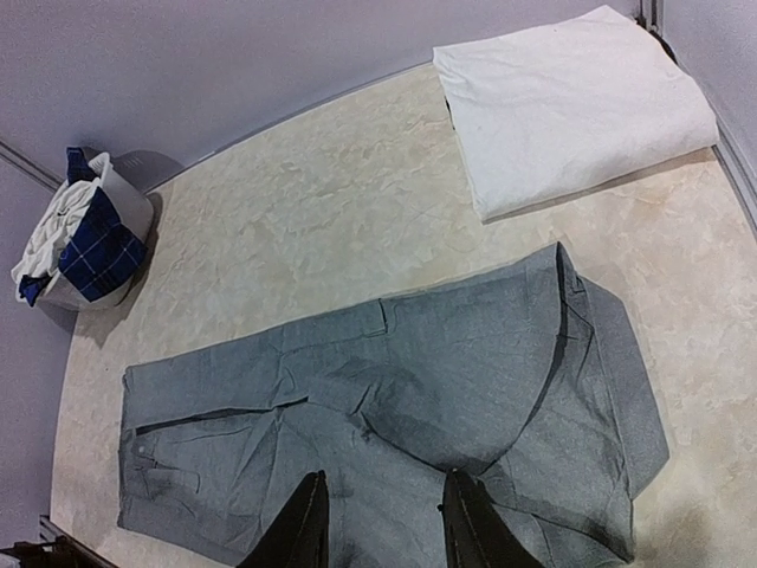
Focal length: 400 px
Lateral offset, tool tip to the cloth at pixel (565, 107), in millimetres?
Right: 187 millimetres

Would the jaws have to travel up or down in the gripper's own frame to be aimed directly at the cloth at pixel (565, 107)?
Up

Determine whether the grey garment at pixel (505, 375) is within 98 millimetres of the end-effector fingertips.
No

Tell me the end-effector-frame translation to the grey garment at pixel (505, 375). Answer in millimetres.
Right: 93 millimetres; down: 96 millimetres; forward: 169 millimetres

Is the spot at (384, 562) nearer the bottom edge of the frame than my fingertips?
Yes

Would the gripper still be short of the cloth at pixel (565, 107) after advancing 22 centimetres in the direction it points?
Yes

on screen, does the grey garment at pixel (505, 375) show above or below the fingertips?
Above

